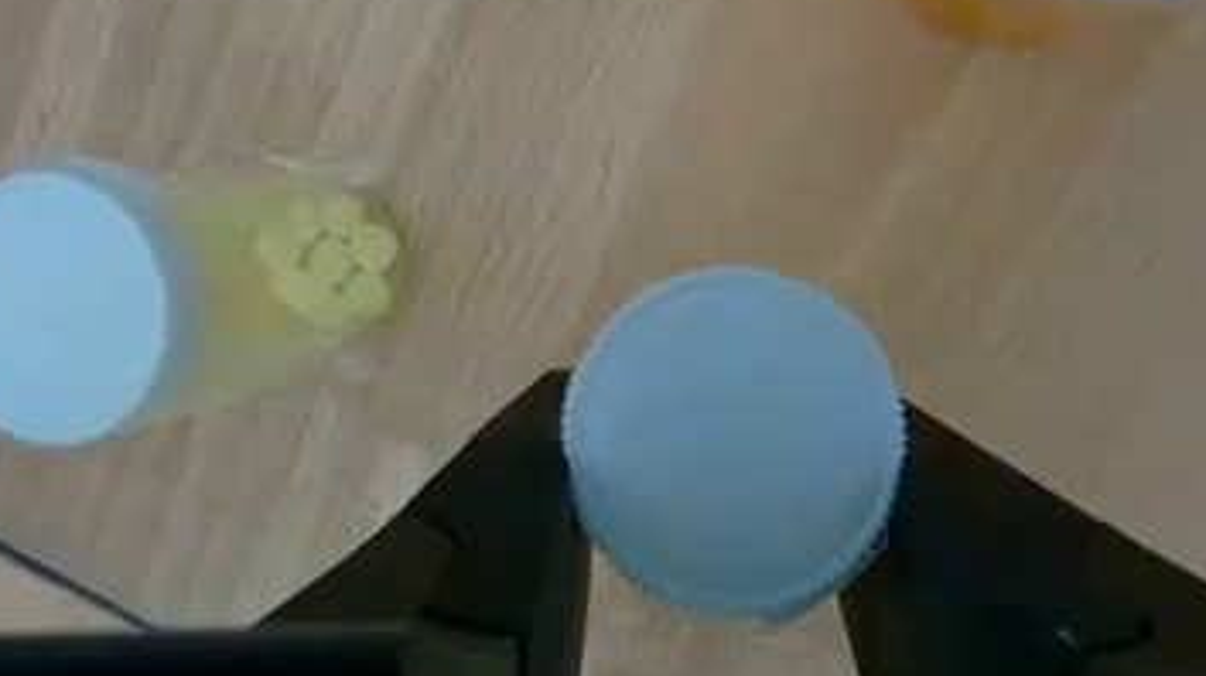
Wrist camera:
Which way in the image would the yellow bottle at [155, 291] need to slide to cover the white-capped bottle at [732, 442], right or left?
right
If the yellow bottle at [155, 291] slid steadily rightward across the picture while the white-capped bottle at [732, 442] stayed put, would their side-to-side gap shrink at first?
yes
